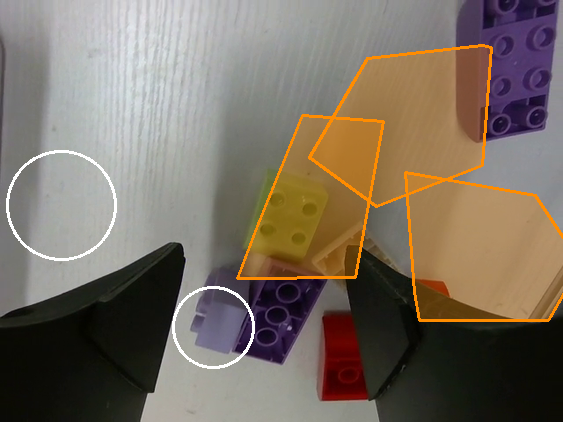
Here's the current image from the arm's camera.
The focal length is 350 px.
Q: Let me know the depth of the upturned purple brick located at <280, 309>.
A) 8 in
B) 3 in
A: A)
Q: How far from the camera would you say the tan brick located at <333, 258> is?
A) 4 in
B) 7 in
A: B)
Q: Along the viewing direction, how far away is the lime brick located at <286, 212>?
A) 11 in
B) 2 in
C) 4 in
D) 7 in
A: D)
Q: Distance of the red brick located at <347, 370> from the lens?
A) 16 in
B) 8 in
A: B)
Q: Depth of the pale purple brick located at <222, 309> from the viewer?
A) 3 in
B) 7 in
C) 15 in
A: B)
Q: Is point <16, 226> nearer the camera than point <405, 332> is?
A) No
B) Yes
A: A)
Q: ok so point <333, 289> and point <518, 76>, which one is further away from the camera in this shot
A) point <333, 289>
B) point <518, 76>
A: A)
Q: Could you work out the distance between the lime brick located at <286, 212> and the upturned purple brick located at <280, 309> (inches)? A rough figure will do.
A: 2 in
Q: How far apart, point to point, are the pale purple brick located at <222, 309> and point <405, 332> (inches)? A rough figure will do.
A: 4 in
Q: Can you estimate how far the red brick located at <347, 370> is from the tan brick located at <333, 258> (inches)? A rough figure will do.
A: 3 in
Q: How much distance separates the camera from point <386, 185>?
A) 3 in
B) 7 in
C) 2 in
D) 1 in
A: B)
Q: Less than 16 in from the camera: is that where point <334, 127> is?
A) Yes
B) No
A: A)
